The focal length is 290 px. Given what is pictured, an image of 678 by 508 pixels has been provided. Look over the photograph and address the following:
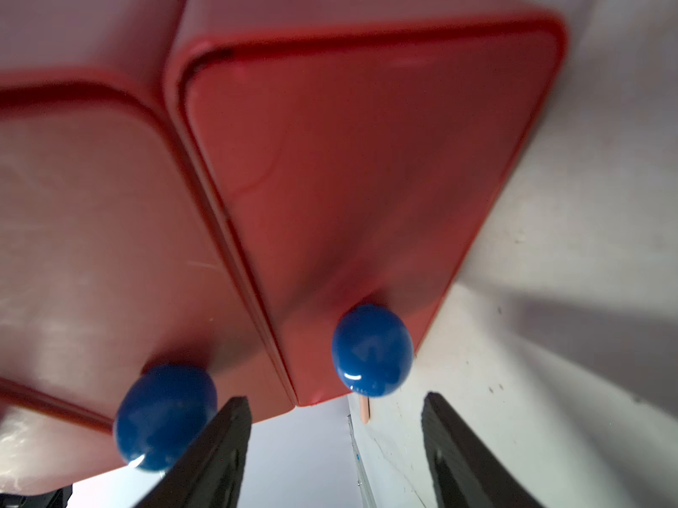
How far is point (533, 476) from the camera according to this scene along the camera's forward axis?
9.6cm

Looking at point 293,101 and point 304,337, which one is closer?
point 293,101

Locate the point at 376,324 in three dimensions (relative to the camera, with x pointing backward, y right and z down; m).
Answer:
(-0.100, 0.013, 0.023)

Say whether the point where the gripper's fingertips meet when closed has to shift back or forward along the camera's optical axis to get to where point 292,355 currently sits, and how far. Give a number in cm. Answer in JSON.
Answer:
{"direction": "forward", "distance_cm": 2.1}

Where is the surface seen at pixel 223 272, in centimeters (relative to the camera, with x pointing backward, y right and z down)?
(-7.0, -2.9, 0.4)

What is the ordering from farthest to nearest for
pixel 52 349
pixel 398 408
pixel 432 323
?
1. pixel 398 408
2. pixel 432 323
3. pixel 52 349

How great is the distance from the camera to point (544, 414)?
3.41 inches

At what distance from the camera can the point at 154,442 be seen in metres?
0.085

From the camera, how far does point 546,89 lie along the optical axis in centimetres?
5.8

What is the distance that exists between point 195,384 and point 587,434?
112 mm

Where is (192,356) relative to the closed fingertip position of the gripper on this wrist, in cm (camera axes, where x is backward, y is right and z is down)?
(0.1, -4.7, -1.7)

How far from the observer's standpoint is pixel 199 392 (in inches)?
3.73

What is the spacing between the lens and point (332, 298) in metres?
0.095

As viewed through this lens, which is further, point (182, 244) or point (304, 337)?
point (304, 337)

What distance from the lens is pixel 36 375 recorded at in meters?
0.081

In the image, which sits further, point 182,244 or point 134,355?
point 134,355

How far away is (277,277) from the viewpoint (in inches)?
3.08

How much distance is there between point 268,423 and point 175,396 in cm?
66.2

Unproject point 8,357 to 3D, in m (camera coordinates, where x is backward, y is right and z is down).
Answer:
(-0.072, -0.087, 0.025)

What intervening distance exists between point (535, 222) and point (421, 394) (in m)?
0.138

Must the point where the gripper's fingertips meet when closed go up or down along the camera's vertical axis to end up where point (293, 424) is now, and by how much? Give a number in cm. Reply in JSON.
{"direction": "down", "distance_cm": 32.5}

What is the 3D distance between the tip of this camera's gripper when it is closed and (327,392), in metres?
0.076

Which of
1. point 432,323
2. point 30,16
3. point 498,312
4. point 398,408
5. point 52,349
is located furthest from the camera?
point 398,408

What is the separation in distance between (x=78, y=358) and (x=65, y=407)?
3.6 centimetres

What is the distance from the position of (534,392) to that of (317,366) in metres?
0.083

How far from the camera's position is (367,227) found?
0.242ft
